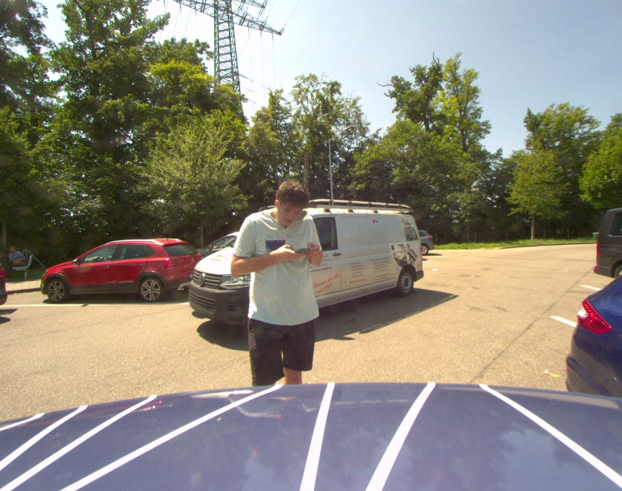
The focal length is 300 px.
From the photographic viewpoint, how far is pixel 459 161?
31082 mm

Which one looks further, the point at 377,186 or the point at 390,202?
the point at 390,202

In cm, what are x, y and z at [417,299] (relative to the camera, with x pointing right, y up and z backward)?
(261, -128, -697)

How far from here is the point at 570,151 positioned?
36.2m

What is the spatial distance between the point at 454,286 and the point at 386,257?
11.0 feet

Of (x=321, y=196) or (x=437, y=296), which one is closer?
(x=437, y=296)

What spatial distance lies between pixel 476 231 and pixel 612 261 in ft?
91.9

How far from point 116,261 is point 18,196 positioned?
9045mm

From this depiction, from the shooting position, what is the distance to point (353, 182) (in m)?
26.2

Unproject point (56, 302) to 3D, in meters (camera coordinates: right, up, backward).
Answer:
(-5.96, -1.35, -7.58)

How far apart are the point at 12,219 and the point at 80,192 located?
8.49 metres

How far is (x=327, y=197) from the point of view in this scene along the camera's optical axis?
33.7 m

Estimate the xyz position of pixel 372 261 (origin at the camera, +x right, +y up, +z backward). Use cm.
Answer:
(124, -31, -571)

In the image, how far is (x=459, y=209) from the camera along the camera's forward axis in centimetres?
2738

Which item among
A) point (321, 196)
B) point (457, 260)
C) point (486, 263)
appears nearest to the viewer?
point (486, 263)

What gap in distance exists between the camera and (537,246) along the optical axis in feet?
68.9

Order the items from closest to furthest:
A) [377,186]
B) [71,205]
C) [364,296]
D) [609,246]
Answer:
[364,296], [609,246], [71,205], [377,186]

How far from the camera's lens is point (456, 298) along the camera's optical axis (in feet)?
22.4

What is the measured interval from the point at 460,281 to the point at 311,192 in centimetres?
2010

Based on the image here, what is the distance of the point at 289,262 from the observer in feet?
6.37

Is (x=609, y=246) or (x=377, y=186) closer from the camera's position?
(x=609, y=246)

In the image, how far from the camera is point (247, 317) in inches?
74.9

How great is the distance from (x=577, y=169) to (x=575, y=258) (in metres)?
31.3
